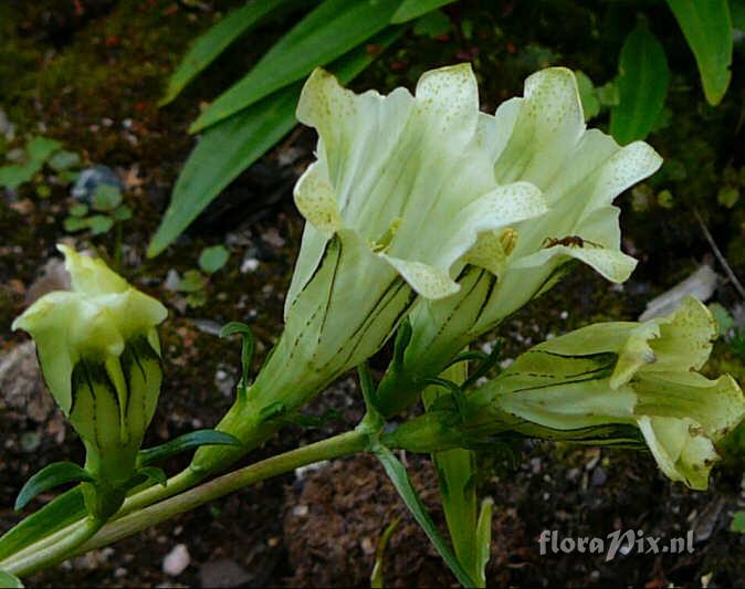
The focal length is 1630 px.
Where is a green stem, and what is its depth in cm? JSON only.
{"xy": [229, 486], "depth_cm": 16.4}
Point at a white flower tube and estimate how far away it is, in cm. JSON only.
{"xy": [380, 224], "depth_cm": 15.6}
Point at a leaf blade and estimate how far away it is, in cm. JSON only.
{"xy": [51, 481], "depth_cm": 15.3}
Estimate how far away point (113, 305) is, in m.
0.143
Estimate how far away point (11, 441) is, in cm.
24.3
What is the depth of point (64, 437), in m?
0.245
